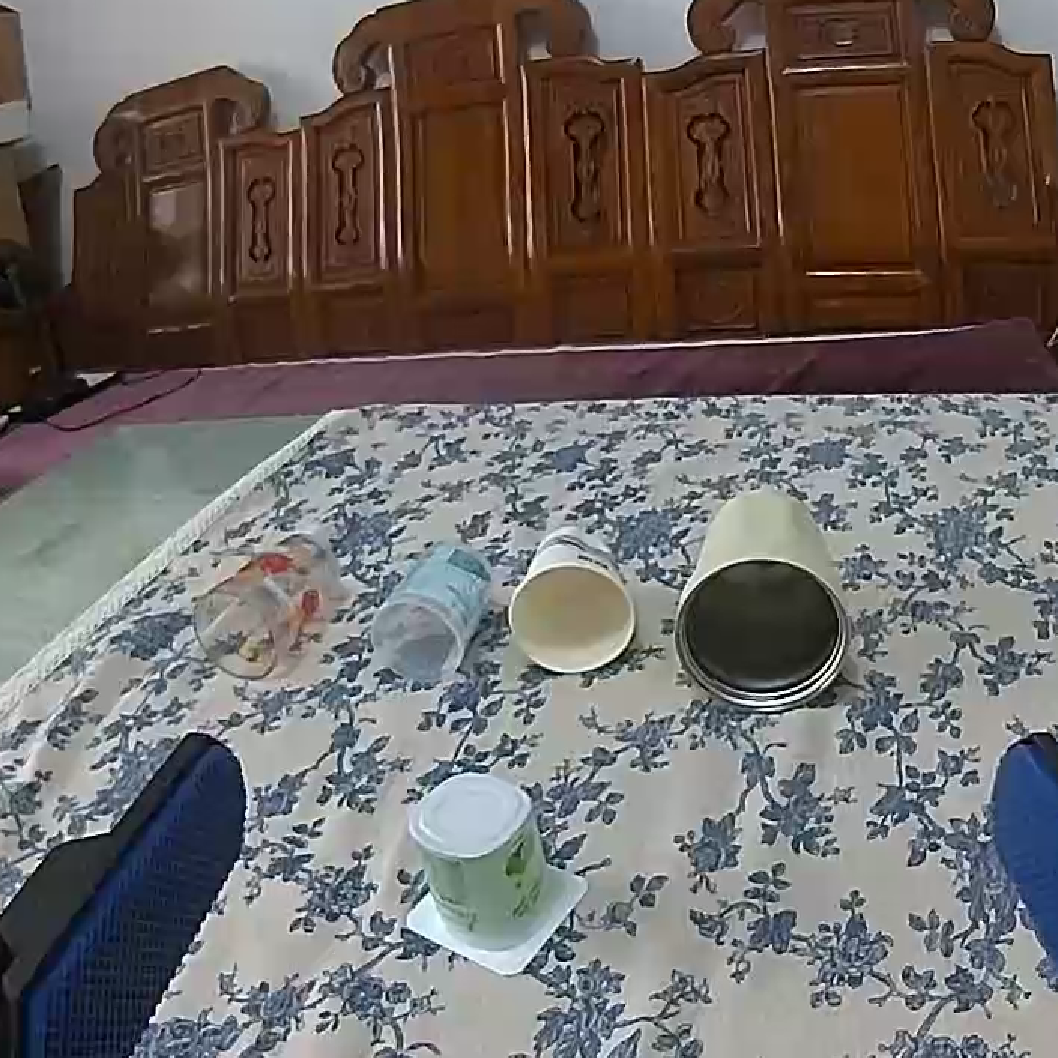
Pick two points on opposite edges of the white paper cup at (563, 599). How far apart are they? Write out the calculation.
Physical size ≈ 7.1 cm
Opposite edges: (524, 579), (632, 636)
Size in the image = sqrt((632 - 524)^2 + (636 - 579)^2) = 122 px
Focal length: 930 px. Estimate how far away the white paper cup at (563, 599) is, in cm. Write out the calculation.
Distance = focal length * physical size / size in the image = 930 * 7.1 / 122 = 54.1 cm
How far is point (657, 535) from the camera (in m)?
0.684
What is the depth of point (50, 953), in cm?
6.6
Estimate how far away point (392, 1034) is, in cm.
31.7
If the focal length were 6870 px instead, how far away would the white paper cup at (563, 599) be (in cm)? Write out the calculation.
Distance = focal length * physical size / size in the image = 6870 * 7.1 / 122 = 399.8 cm
